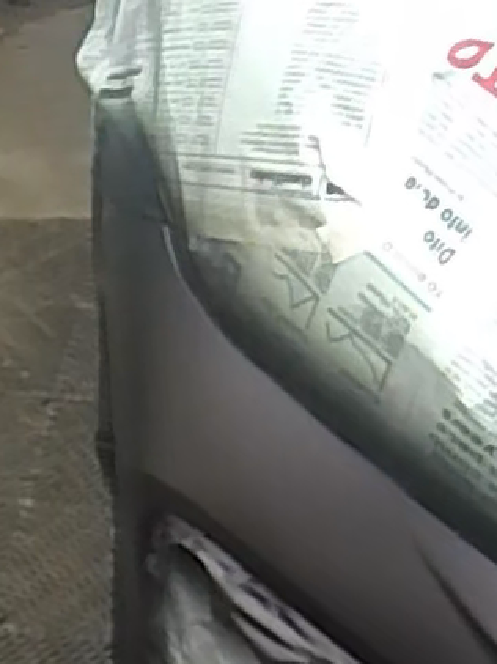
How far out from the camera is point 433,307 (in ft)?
1.497

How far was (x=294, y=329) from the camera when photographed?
52.3cm

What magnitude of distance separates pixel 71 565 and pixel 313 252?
115.1 centimetres

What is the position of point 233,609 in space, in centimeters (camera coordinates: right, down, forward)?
(-0.8, 14.9, 58.6)

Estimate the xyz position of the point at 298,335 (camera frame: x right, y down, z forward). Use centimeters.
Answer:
(2.4, 0.2, 52.4)

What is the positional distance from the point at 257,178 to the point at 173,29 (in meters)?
0.126

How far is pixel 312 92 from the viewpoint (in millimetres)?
494

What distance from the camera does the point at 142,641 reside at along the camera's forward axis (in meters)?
0.738

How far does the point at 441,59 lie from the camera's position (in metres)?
0.467

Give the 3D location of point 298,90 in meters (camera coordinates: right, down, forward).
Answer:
(0.023, -0.112, 0.497)

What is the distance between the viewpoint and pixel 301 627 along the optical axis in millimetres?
573

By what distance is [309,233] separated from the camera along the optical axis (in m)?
0.496

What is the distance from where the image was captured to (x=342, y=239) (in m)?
0.483

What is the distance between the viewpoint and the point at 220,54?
0.553m

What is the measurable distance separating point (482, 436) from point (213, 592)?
210mm

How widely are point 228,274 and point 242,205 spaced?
3.9cm
